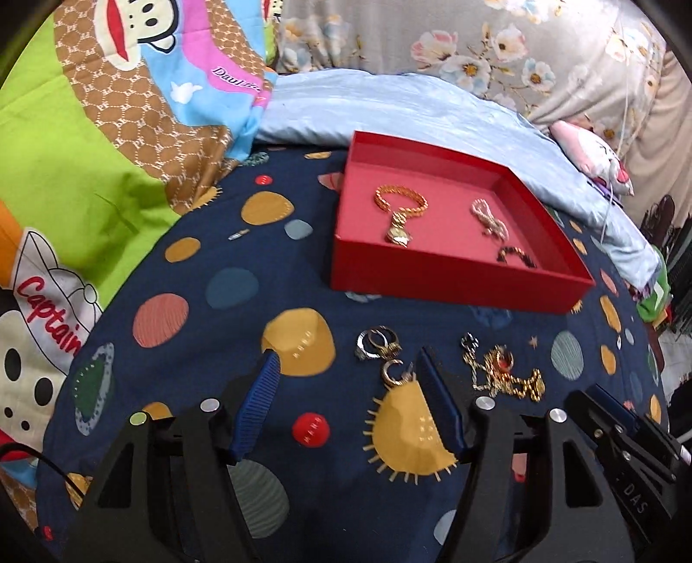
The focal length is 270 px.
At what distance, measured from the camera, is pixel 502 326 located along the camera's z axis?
185mm

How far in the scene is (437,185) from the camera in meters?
0.331

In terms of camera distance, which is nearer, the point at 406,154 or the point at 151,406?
the point at 151,406

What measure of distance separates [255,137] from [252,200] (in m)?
0.163

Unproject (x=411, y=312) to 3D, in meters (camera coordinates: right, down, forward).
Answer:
(0.047, 0.022, 0.187)

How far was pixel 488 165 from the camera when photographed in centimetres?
32.6

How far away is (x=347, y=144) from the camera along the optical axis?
0.356 m

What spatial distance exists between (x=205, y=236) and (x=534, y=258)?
355 millimetres

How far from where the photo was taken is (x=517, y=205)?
0.987 feet

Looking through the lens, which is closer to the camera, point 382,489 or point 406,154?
point 382,489

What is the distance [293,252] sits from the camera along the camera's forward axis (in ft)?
0.708

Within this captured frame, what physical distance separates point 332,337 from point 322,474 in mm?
87

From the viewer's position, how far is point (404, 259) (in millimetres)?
164

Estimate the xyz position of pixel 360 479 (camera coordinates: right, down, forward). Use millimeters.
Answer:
(8, 105, 113)

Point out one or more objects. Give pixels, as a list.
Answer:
- gold bracelet [400, 202]

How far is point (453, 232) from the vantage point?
264mm

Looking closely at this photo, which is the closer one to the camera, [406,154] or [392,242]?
[392,242]

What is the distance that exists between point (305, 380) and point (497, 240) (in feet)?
0.830
